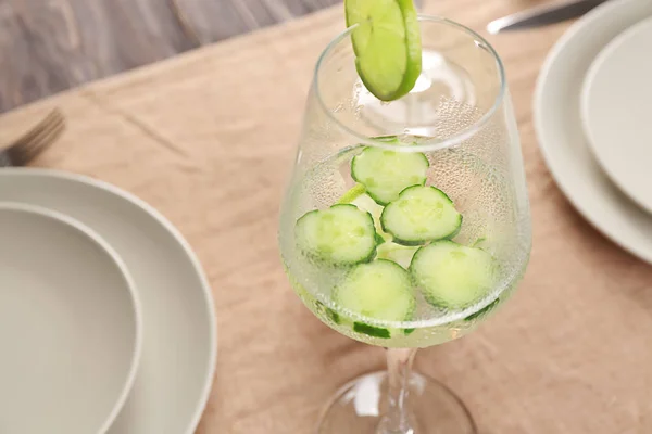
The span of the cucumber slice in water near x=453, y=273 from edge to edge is 0.03 metres.
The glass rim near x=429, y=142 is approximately 0.07 metres in width.
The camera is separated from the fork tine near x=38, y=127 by 0.61 metres.
